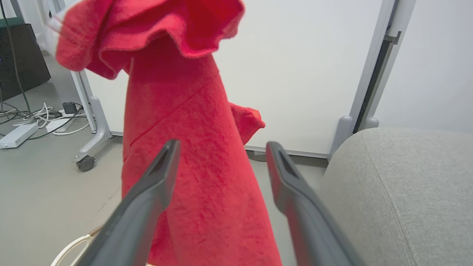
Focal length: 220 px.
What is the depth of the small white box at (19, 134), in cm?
102.7
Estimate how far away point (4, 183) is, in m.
0.80
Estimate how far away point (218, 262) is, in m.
0.15
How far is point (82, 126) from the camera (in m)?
1.16
